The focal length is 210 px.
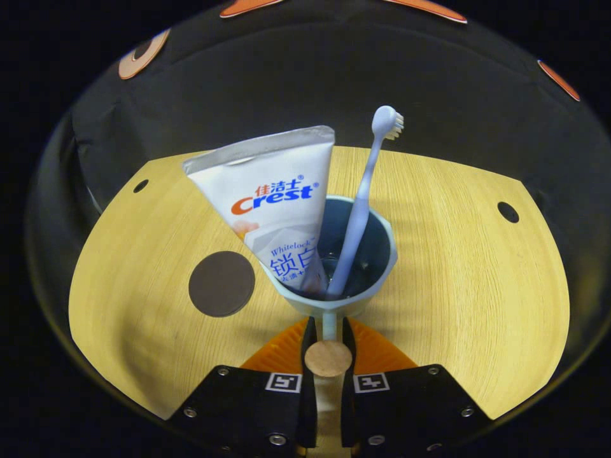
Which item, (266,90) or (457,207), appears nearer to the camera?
(457,207)

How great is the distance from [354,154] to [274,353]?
1.131 ft

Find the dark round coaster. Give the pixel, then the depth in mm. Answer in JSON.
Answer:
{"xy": [222, 284], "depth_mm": 208}

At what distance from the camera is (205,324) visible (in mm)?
177

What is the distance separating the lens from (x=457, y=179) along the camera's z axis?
26.8 centimetres

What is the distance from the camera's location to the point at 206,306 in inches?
7.58

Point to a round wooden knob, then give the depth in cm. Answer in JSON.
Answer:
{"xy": [329, 357], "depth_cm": 7.7}

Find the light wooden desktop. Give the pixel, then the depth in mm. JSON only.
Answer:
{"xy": [477, 286], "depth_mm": 157}

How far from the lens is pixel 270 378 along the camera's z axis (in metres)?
0.06

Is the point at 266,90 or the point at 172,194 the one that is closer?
the point at 266,90

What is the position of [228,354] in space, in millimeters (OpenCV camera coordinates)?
(-80, 137, 154)

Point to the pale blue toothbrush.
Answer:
(364, 203)

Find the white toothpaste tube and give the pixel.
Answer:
(274,203)

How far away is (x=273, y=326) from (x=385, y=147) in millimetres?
362

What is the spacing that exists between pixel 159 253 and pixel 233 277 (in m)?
0.14

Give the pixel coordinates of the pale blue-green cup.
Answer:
(329,263)

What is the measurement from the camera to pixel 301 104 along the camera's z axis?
28.3cm

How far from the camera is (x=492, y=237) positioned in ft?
0.62

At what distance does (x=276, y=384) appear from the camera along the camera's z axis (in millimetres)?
57

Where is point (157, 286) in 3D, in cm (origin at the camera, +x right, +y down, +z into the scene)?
(-20.3, 8.5, 21.2)

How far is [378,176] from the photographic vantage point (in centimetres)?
28.7

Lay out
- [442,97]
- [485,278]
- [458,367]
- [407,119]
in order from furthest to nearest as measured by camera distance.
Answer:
[407,119], [442,97], [485,278], [458,367]

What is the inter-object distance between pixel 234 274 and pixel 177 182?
293 millimetres
